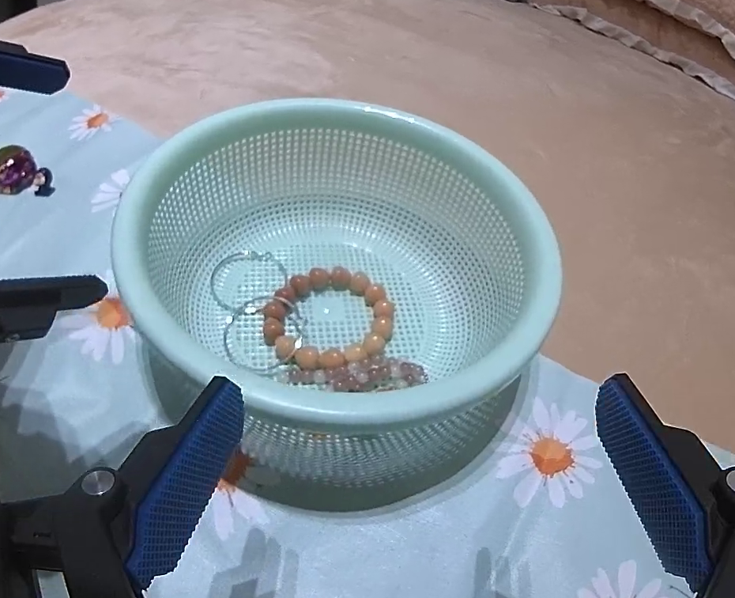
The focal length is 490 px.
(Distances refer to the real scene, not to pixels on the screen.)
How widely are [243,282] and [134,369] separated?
8.1 centimetres

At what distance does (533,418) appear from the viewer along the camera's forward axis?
235 mm

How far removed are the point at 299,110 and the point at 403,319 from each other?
137 millimetres

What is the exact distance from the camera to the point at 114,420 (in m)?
0.206

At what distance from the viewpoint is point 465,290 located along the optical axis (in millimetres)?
278

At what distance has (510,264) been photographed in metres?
0.242

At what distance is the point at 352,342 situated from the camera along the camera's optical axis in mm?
257

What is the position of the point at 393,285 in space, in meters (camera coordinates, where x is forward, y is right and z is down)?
(0.289, 0.015, -0.008)

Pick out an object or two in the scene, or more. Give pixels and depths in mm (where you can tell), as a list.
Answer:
- pale pink bead bracelet (360, 373)
- orange bead bracelet (329, 318)
- iridescent round brooch (13, 172): 291 mm
- beige bed (653, 168): 468 mm
- mint-green mesh basket (542, 231)
- daisy-print cloth (416, 595): 176 mm

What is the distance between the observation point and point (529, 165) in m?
0.413

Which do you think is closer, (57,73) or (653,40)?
(57,73)

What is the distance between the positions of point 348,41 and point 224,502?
553mm

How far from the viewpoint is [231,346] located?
245mm

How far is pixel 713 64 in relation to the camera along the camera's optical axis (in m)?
0.874

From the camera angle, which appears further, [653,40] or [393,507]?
[653,40]

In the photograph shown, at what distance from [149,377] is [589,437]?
0.226 metres

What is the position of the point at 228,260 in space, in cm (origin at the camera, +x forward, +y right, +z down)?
(28.1, -8.3, -2.2)

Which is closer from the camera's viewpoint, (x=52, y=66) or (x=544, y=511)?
(x=52, y=66)
